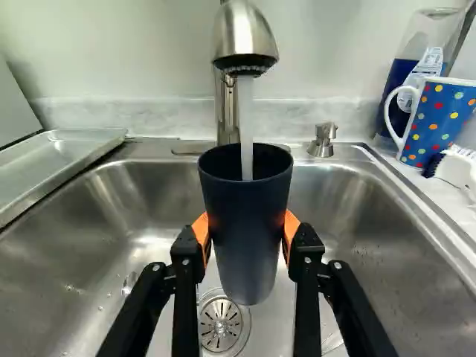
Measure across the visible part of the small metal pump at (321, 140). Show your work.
Physical span ≈ 6.7 cm
Endpoints: (319, 157), (324, 122)
Span in pixels = sqrt((324 - 319)^2 + (157 - 122)^2) = 35 px
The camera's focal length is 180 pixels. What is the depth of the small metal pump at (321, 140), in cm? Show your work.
Distance from the camera = focal length * physical span / span in pixels = 180 * 6.7 / 35 = 34.5 cm
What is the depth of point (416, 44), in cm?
31.7
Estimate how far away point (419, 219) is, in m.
0.23
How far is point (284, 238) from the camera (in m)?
0.15
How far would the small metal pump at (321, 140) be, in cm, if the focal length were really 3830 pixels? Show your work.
Distance from the camera = focal length * physical span / span in pixels = 3830 * 6.7 / 35 = 733.2 cm
